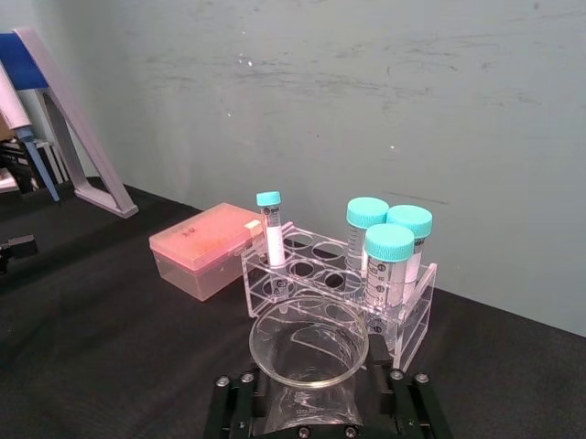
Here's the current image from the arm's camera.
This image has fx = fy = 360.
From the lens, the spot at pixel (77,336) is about 353 millimetres away.
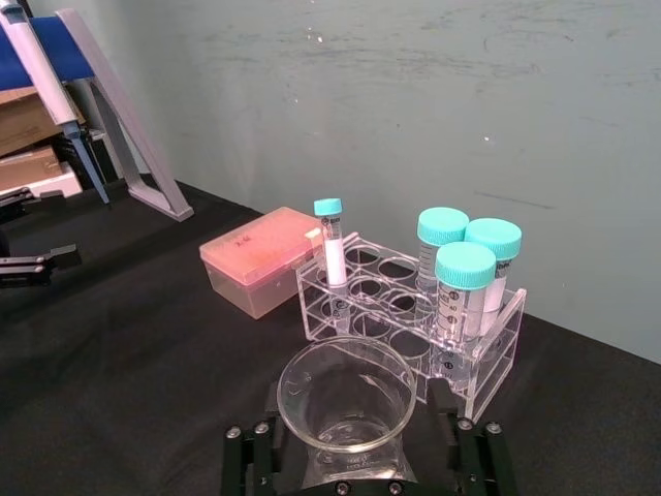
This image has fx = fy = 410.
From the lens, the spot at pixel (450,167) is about 665 millimetres away.
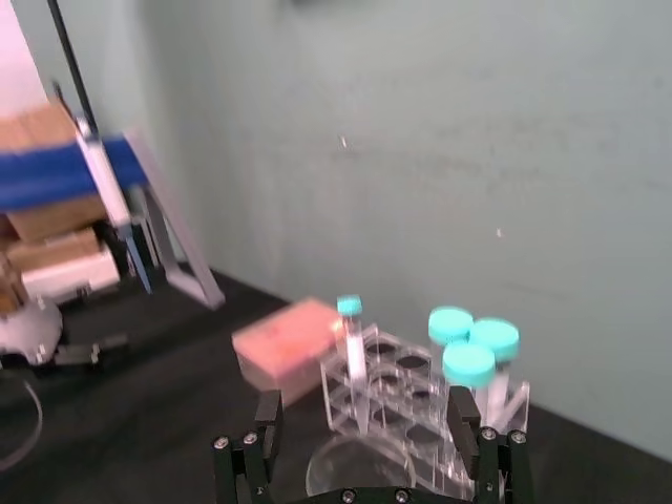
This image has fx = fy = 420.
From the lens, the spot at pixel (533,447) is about 346 millimetres away.
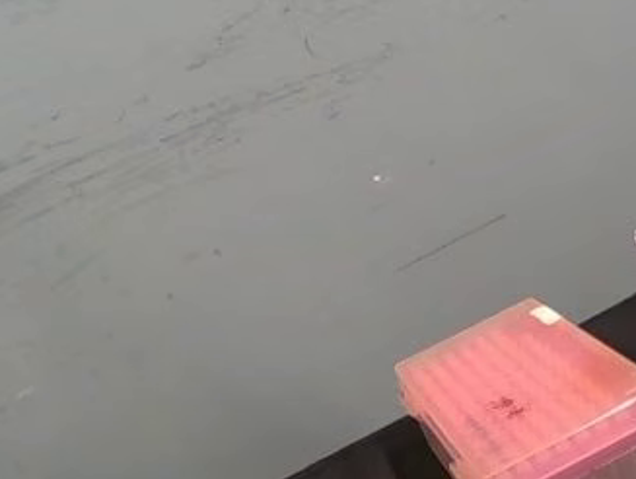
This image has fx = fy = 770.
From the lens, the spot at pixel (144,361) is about 681 millimetres away.
